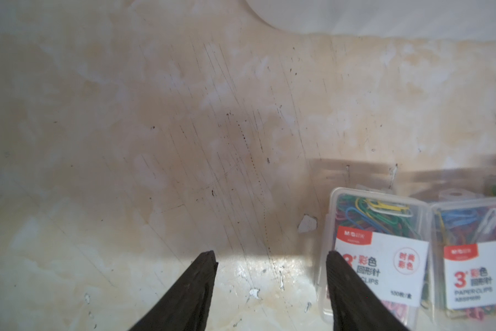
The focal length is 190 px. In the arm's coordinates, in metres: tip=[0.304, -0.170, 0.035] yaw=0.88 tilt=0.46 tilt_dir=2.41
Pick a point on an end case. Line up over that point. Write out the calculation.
End case: at (375, 251)
Spot straight below the gripper: (265, 243)
Error right in the image: about 0.056 m
Error up in the image: about 0.006 m (measured in the arm's xy plane; from this camera angle, the point appears below the landing spot)
Image right, in the arm's axes = (cos(yaw), sin(yaw)) = (cos(0.88), sin(0.88)) = (0.637, 0.771)
Image up, in the arm's axes = (-sin(yaw), cos(yaw)) = (-0.771, 0.637)
Move = error right * image right + error up * image up = 0.056 * (0.637, 0.771) + 0.006 * (-0.771, 0.637) = (0.031, 0.047) m
Goal = tip + move = (0.304, -0.170) + (0.031, 0.047) = (0.335, -0.123) m
Length of the move = sqrt(0.031^2 + 0.047^2) = 0.056 m
Lined up before the move (within 0.02 m)? 0.056 >= 0.02, so no
